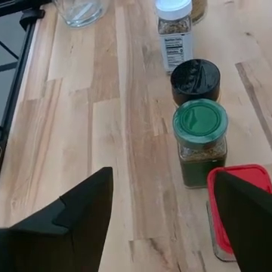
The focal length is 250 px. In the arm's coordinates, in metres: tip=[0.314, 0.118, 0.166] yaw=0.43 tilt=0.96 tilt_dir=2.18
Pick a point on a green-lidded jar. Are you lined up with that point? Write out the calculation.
Green-lidded jar: at (200, 140)
Spot straight below the gripper: (194, 245)
Error right in the picture ≈ 0.019 m
Error up in the picture ≈ 0.060 m
Picture right, in the arm's axes = (cos(yaw), sin(yaw)) = (cos(0.43), sin(0.43)) = (0.909, 0.417)
Picture up, in the arm's axes = (-sin(yaw), cos(yaw)) = (-0.417, 0.909)
Move = error right × picture right + error up × picture up = 0.019 × (0.909, 0.417) + 0.060 × (-0.417, 0.909) = (-0.008, 0.062) m
New position = tip + move = (0.314, 0.118) + (-0.008, 0.062) = (0.306, 0.180) m
Length of the move = √((-0.008)² + 0.062²) = 0.063 m
Lined up (within 0.02 m)? 0.063 ≥ 0.02, so no
